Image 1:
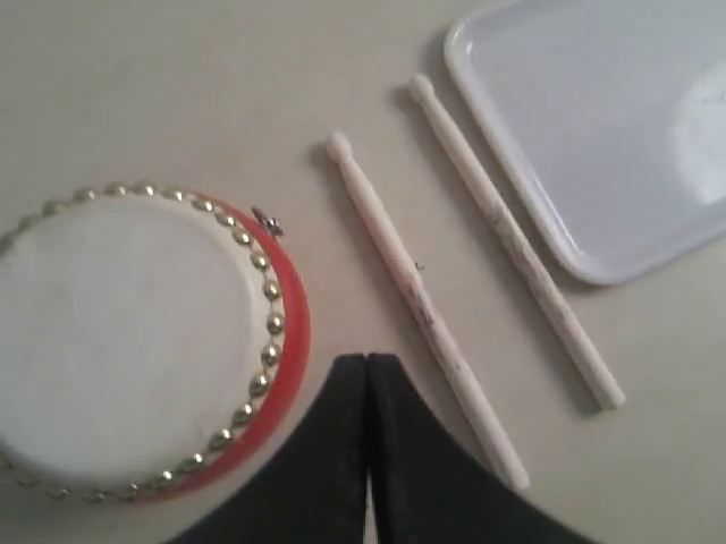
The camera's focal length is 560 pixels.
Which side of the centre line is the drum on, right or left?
Left.
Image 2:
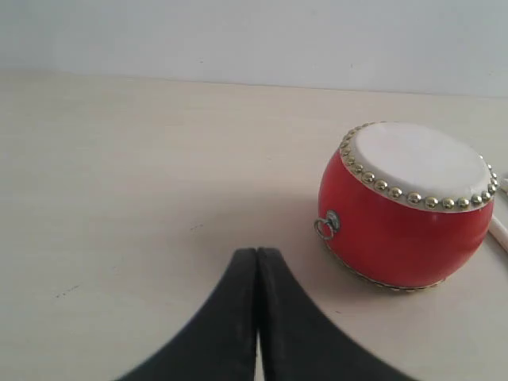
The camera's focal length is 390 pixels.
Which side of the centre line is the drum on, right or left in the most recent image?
Right.
